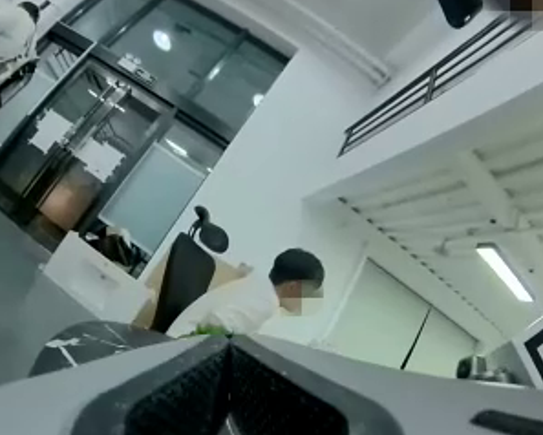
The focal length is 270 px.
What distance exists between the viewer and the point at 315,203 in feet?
11.996

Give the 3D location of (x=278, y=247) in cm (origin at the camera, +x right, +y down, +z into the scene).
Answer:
(9.3, 37.3, 342.5)

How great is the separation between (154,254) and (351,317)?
275.5 centimetres

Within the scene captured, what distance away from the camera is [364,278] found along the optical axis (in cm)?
389.6

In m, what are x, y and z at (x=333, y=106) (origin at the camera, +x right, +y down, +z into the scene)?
(0.961, -1.642, 3.971)

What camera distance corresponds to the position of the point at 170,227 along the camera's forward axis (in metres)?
3.193

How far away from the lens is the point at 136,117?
10.989 feet

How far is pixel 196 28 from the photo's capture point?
3.914 meters

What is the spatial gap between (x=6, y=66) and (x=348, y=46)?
4.301 m

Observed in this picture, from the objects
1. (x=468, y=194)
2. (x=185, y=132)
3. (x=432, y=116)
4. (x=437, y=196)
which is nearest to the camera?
(x=432, y=116)

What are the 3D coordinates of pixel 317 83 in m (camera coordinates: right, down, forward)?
(0.737, -2.028, 3.953)

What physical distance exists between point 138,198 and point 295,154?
215.0cm

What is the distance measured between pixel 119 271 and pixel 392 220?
327.8cm

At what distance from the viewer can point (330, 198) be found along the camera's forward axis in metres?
3.349

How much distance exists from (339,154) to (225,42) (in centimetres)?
261.6

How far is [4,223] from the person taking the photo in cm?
233.8

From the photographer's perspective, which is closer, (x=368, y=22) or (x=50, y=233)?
(x=50, y=233)

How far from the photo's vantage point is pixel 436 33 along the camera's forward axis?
308.9 cm

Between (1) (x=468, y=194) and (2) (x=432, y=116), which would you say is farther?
(1) (x=468, y=194)

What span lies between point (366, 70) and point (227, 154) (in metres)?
2.649

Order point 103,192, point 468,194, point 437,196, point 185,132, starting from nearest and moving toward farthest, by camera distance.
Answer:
1. point 468,194
2. point 437,196
3. point 103,192
4. point 185,132

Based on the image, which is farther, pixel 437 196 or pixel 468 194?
pixel 437 196

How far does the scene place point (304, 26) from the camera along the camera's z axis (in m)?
3.810
